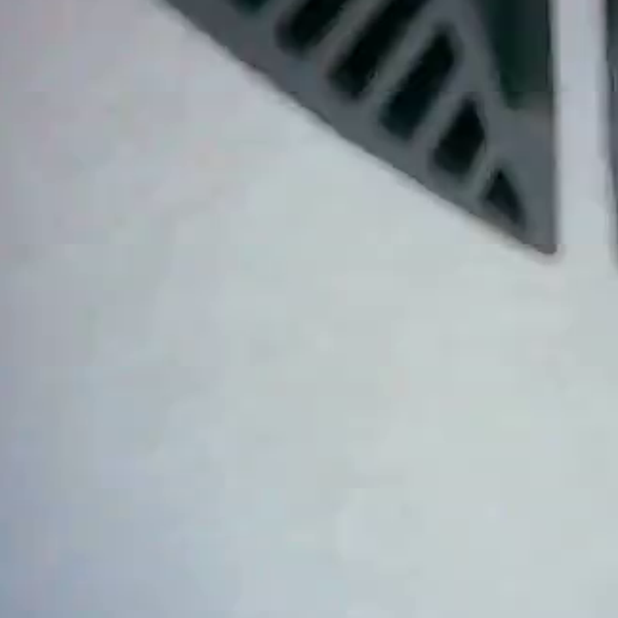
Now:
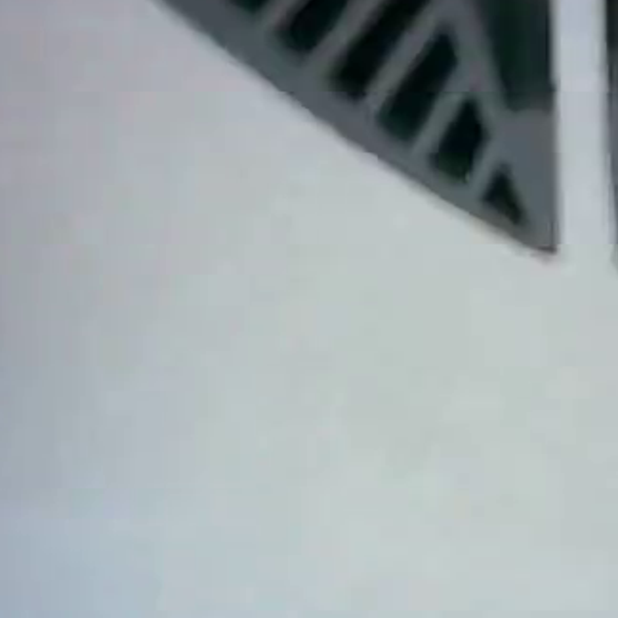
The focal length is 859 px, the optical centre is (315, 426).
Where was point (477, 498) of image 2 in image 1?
[544, 518]
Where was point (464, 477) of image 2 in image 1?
[524, 490]
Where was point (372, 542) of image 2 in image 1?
[399, 572]
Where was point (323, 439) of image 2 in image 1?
[330, 432]
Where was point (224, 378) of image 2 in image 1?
[198, 349]
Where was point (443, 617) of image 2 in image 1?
out of view
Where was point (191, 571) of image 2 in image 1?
[136, 602]
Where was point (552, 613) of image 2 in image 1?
out of view
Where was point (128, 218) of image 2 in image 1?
[86, 157]
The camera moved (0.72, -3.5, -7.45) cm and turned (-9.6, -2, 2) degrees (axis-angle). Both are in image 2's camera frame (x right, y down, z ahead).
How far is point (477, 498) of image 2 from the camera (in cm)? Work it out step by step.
In image 1: (544, 518)
Lens distortion: small
Without the rotation = (544, 518) rotated by (9.6, 2, -2) degrees = (576, 365)
Shift in y = 365 - 498 = -133 px
Pixels from centre = 365 - 426 = -61 px
Depth = (focal length · move down - pixels from centre · move ahead) / shift = (859 · (-3.5) - (-61) · (-7.45)) / (-133) = (-3006.5 - 454.45) / (-133) = -3460.95 / (-133) = 26.0 cm
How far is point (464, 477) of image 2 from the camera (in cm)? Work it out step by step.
In image 1: (524, 490)
Lens distortion: small
Without the rotation = (524, 490) rotated by (9.6, 2, -2) degrees = (556, 338)
Shift in y = 338 - 477 = -139 px
Pixels from centre = 338 - 426 = -88 px
Depth = (focal length · move down - pixels from centre · move ahead) / shift = (859 · (-3.5) - (-88) · (-7.45)) / (-139) = (-3006.5 - 655.6) / (-139) = -3662.1 / (-139) = 26.3 cm
